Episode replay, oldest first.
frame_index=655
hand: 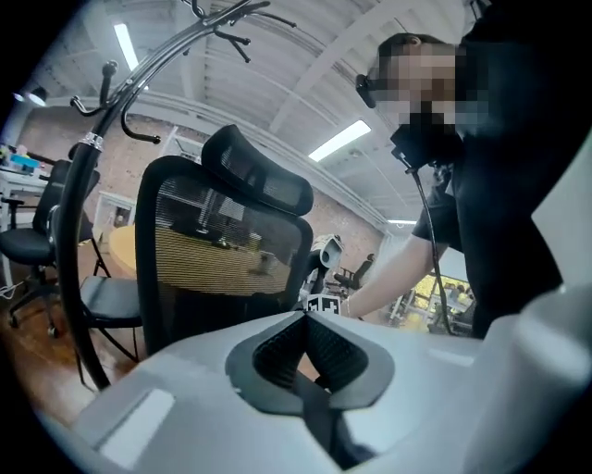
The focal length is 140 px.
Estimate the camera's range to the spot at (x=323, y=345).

It's about 8 centimetres away.

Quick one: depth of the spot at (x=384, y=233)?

Approximately 463 centimetres.

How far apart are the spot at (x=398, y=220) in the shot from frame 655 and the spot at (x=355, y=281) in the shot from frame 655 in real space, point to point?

Around 250 centimetres.

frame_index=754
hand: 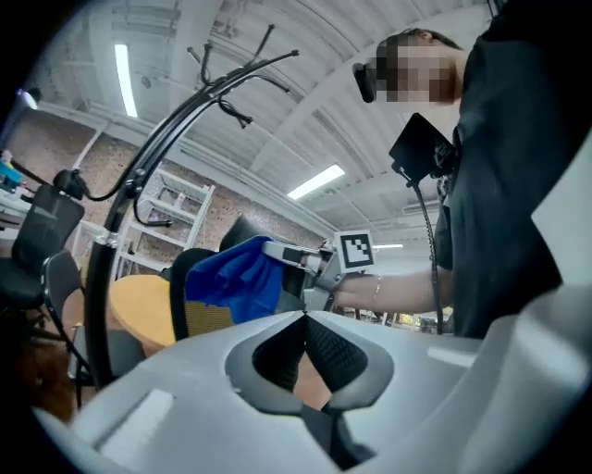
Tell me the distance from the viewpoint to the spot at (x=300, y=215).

Somewhere near 350 centimetres.

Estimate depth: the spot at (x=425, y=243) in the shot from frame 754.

Looks like 337 centimetres.

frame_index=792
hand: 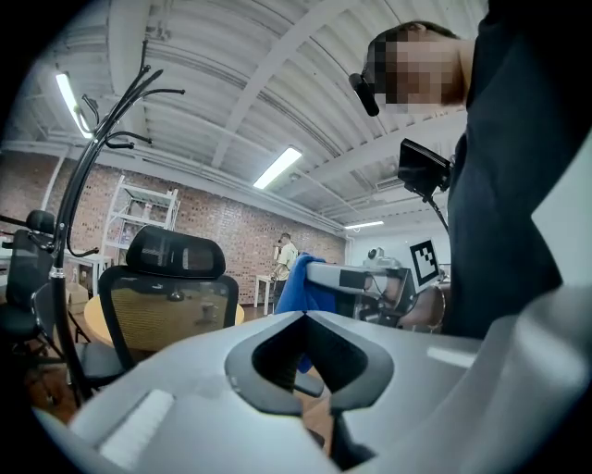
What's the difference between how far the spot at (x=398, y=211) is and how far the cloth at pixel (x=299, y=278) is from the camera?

330 centimetres.

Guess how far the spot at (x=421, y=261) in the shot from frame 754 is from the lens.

Somewhere near 344 centimetres.

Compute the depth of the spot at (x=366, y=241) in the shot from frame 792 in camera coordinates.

Its depth is about 457 centimetres.

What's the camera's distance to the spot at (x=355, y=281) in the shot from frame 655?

That's 284 centimetres.

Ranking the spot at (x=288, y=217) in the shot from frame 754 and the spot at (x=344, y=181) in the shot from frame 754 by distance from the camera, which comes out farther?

The more distant is the spot at (x=288, y=217) in the shot from frame 754.

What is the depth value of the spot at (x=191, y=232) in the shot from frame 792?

Its depth is about 232 centimetres.

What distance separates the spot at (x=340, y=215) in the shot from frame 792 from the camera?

It's about 408 centimetres away.

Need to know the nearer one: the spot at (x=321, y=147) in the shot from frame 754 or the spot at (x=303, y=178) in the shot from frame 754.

I'd say the spot at (x=321, y=147) in the shot from frame 754.

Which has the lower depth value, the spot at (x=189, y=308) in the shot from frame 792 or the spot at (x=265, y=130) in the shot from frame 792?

The spot at (x=189, y=308) in the shot from frame 792 is in front.

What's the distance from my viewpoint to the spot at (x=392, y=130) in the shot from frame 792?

It's roughly 149 centimetres from the lens.

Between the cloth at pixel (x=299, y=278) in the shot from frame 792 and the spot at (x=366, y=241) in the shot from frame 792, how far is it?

Roughly 499 centimetres.

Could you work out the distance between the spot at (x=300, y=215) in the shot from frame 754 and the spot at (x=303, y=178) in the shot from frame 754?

roughly 101 centimetres

